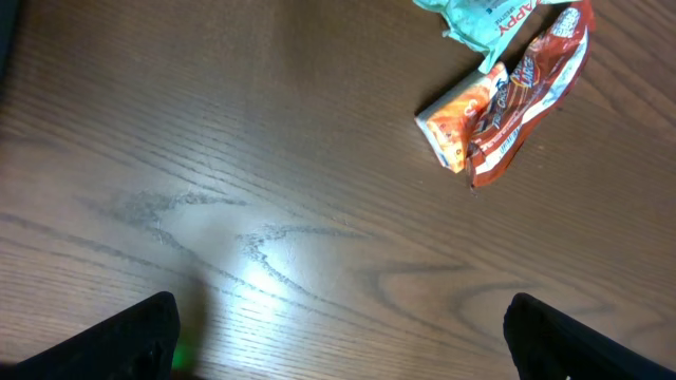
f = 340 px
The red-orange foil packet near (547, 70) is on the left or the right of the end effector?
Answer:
right
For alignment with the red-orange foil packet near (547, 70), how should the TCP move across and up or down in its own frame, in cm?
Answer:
right: 15.4 cm and up: 4.1 cm
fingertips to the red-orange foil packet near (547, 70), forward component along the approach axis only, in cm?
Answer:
19.6 cm
